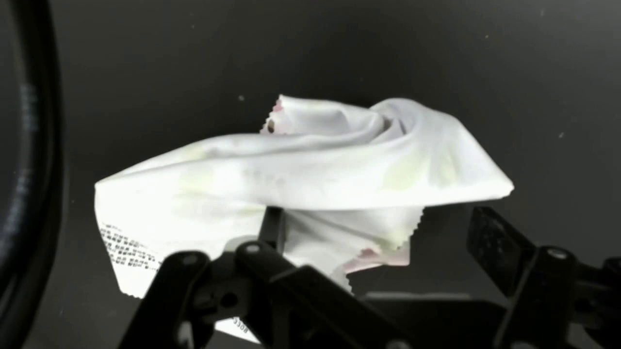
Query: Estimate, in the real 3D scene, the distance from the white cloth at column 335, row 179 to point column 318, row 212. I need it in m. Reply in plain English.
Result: Between the white cloth at column 335, row 179 and point column 318, row 212, the distance is 0.019m.
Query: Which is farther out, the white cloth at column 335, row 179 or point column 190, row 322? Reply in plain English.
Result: In terms of distance to the camera, between the white cloth at column 335, row 179 and point column 190, row 322 the larger belongs to the white cloth at column 335, row 179.
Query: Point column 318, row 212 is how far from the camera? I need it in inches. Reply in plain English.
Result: From where the picture was taken, point column 318, row 212 is about 6.1in away.
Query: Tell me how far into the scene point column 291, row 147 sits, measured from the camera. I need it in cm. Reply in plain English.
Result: The distance between the lens and point column 291, row 147 is 15.3cm.
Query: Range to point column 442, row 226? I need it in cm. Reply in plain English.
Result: From the lens, point column 442, row 226 is about 18.5cm away.
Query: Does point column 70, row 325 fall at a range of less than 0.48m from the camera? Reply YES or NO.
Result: YES
